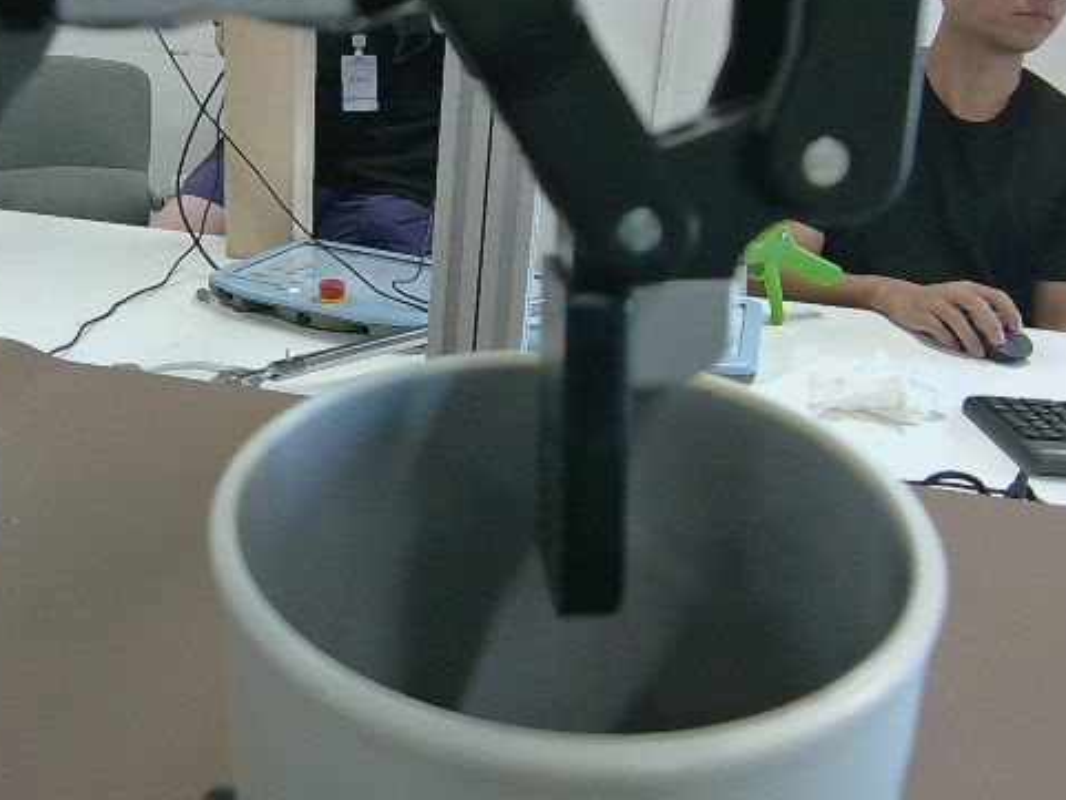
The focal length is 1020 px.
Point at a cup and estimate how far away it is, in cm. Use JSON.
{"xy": [411, 668], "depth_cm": 15.5}
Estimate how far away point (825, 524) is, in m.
0.132
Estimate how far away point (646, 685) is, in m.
0.158
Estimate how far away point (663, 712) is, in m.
0.156
